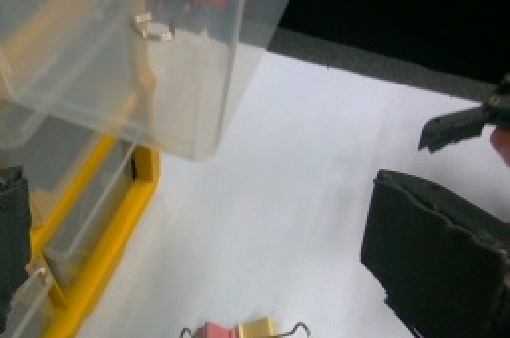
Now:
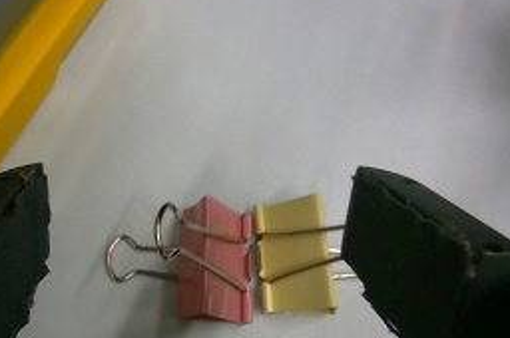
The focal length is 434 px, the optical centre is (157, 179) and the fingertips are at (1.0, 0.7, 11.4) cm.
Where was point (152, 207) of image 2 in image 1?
[178, 330]
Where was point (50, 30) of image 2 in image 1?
[120, 232]
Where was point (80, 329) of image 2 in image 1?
out of view
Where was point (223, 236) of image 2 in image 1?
out of view
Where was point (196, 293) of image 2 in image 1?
out of view
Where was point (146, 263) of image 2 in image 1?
out of view
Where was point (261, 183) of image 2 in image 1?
[240, 311]
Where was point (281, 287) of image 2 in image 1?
out of view
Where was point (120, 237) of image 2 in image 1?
out of view
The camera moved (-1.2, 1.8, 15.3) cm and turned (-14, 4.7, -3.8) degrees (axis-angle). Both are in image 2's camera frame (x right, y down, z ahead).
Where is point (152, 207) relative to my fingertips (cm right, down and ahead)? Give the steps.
Match in image 1: (178, 330)
Lens distortion: small, but the shift is too small to rely on once the turn is undone
Depth by eye ~ 17.5 cm
Right of the camera = (x - centre x) * depth / focal length = (152 - 157) * 17.5 / 434 = -0.2 cm
Down from the camera = (y - centre y) * depth / focal length = (207 - 179) * 17.5 / 434 = 1.1 cm
From the fingertips = (right, down, depth) - fingertips = (-0.2, 1.1, 17.5) - (1.0, 0.7, 11.4) = (-1.2, 0.4, 6.1) cm
Between the fingers? no
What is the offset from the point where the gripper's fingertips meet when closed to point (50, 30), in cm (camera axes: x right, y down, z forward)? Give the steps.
Match in image 1: (120, 232)
Lens distortion: small
Without the rotation = (120, 232) rotated by (14, -4.7, 3.8) degrees = (84, 122)
Parallax in y = 122 - 30 = 92 px
Pixels from centre = 122 - 179 = -57 px
Depth = (focal length * move down - pixels from centre * move ahead) / parallax = (434 * 1.8 - (-57) * 15.3) / 92 = (781.2 - (-872.1)) / 92 = 1653.3 / 92 = 18.0 cm
Right of the camera = (x - centre x) * depth / focal length = (50 - 157) * 18.0 / 434 = -4.4 cm
Down from the camera = (y - centre y) * depth / focal length = (30 - 179) * 18.0 / 434 = -6.2 cm
From the fingertips = (right, down, depth) - fingertips = (-4.4, -6.2, 18.0) - (1.0, 0.7, 11.4) = (-5.4, -6.9, 6.6) cm
Between the fingers? no
